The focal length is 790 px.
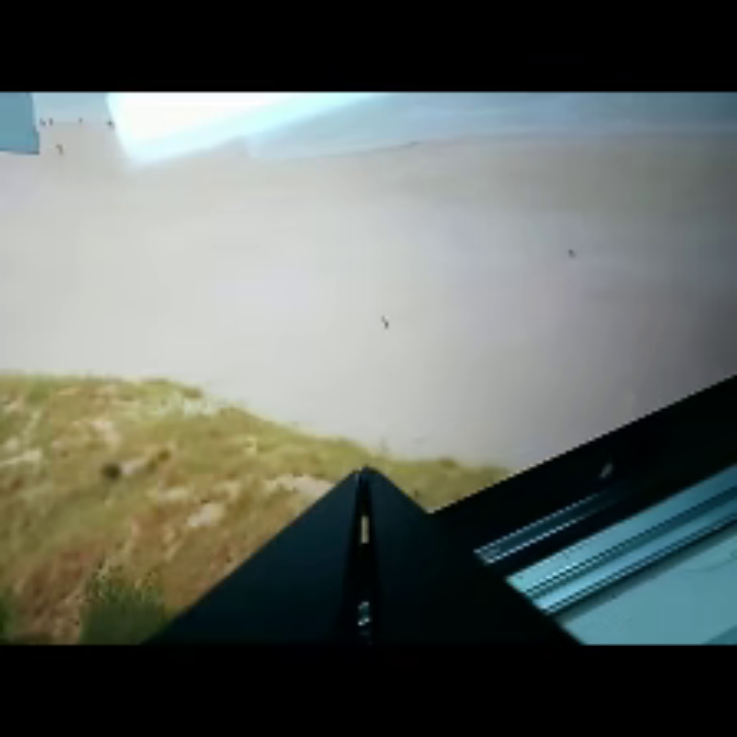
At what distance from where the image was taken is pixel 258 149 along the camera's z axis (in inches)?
19.59

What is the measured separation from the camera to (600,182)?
55.0 cm

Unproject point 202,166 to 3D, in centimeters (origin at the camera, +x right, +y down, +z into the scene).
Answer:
(-8.8, -13.4, 49.0)

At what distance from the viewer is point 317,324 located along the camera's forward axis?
0.50m

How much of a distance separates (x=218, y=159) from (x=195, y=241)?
0.05m

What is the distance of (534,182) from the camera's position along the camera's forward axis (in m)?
0.54

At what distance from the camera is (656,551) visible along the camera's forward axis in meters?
0.55

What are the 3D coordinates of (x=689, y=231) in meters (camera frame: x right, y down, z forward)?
(0.246, -0.107, 0.563)

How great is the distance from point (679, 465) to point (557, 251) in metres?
0.17

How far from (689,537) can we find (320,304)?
305 millimetres

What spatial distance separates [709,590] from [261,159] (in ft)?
1.38

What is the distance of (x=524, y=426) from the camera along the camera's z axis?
0.53m

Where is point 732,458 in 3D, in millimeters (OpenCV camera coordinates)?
(277, 55, 563)

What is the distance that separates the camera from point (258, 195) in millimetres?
497

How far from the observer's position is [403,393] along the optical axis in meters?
0.52

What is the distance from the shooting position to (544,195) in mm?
540

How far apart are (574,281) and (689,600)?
0.770 feet

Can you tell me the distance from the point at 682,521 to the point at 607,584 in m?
0.07
